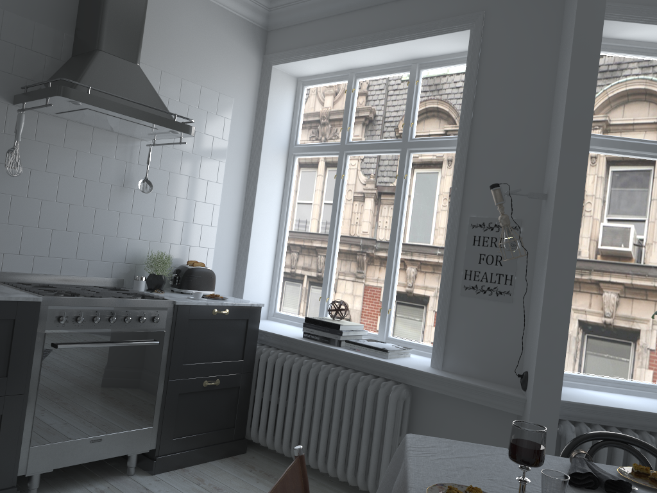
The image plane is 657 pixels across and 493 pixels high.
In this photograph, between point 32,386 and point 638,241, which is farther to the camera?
point 638,241

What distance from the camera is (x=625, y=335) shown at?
3297 millimetres

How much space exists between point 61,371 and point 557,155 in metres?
2.71

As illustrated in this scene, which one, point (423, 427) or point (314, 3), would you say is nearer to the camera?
point (423, 427)

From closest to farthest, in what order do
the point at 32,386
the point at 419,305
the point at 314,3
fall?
the point at 32,386 < the point at 419,305 < the point at 314,3

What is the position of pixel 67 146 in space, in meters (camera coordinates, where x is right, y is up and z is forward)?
(-1.58, 0.60, 3.45)

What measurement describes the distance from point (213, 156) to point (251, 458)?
2.17 meters

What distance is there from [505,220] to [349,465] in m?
1.69

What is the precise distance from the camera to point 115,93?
3178 mm

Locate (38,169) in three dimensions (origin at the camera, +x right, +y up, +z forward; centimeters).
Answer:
(-170, 45, 333)

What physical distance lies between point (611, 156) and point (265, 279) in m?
2.67

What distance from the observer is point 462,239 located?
10.8 feet

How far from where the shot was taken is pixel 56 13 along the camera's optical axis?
11.0 ft

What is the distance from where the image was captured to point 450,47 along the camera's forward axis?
3729 mm

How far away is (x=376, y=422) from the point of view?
3273mm

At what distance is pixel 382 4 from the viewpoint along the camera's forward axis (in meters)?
3.86

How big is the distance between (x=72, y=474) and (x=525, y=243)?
2842 mm

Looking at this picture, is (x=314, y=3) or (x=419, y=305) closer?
(x=419, y=305)

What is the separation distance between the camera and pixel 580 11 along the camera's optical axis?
274cm

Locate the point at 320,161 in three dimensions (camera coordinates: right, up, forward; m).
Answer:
(-0.06, 0.68, 4.57)

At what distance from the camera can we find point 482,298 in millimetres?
3196

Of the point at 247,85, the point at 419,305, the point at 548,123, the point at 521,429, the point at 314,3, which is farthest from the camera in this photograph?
the point at 247,85

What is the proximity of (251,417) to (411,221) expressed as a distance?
1.77m
